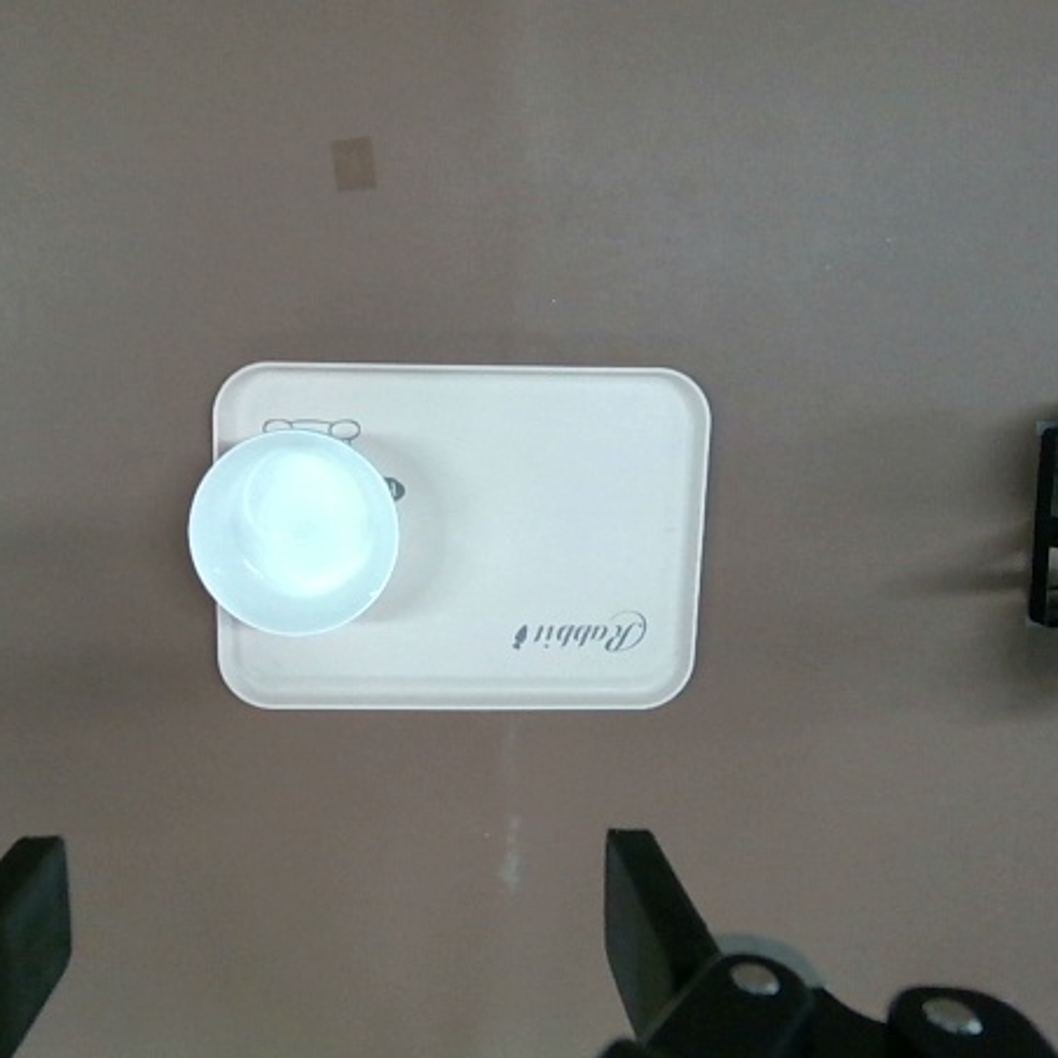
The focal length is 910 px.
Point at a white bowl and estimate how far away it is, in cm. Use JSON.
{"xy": [293, 537], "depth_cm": 55.2}
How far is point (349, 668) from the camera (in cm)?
58.5
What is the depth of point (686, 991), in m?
0.109
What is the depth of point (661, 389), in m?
0.562
